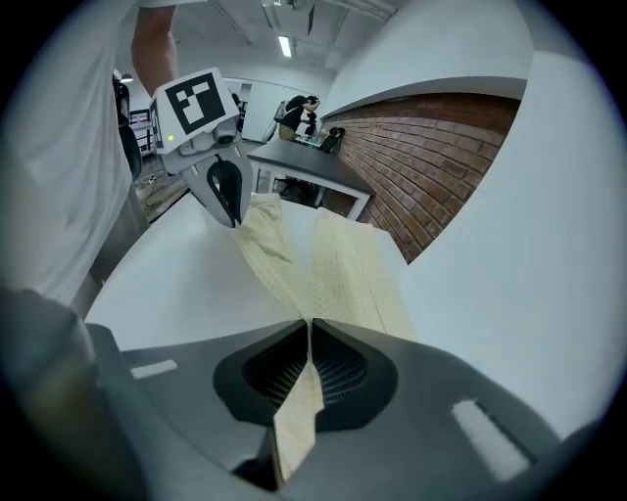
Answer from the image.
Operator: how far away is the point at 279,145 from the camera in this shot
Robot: 117.2 centimetres
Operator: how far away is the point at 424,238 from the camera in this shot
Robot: 51.0 centimetres
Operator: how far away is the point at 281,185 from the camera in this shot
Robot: 226.6 centimetres
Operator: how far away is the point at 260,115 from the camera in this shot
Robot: 334.0 centimetres
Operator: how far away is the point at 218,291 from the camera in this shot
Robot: 17.3 centimetres
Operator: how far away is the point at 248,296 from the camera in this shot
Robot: 18.4 centimetres
